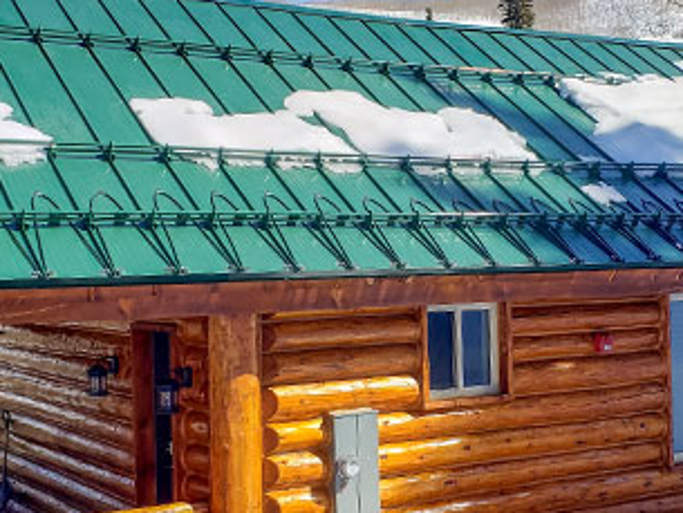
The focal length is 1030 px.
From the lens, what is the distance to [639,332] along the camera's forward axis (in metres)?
8.63

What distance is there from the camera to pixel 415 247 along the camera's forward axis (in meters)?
7.26

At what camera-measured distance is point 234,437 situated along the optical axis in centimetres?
673

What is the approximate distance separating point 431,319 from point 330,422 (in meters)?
1.30

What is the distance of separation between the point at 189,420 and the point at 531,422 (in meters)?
2.69

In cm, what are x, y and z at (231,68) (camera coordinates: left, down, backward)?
(92, -159, -892)

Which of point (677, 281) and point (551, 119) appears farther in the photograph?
point (551, 119)

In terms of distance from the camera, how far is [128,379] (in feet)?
28.7

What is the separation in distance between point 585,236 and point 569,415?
1.50m

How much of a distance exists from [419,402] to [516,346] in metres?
0.97

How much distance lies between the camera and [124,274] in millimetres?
6202

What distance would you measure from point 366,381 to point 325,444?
1.87 ft

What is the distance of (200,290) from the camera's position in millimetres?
6441

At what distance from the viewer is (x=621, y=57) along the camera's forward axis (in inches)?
465

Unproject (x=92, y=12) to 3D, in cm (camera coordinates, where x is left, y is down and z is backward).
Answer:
(211, -208, -915)

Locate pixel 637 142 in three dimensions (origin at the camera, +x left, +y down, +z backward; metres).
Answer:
(-2.76, -1.07, -9.47)

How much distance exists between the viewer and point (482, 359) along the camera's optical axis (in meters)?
8.10

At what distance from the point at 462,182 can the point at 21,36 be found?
3626 millimetres

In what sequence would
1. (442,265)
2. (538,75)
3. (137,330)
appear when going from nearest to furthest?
(442,265) < (137,330) < (538,75)

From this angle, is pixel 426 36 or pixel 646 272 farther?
pixel 426 36

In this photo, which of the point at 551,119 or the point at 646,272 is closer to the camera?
the point at 646,272

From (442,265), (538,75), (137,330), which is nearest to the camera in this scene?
(442,265)

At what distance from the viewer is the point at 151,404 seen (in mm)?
8671
